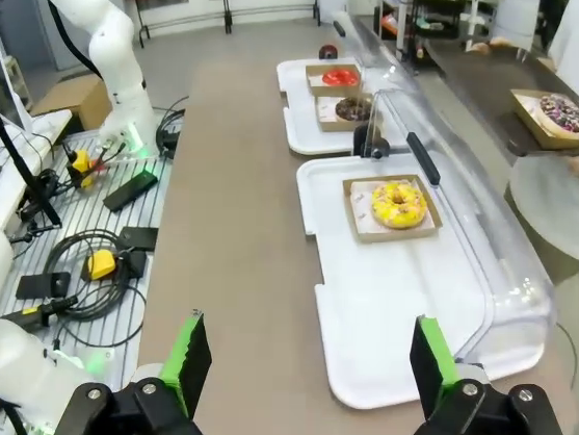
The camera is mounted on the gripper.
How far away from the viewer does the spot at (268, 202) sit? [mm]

Maybe 676 millimetres.

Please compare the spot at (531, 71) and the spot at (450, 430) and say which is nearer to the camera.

It looks like the spot at (450, 430) is nearer.

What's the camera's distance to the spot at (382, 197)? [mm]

I'd say 619 millimetres.

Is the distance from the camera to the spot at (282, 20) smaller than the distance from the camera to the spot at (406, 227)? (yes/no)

No.

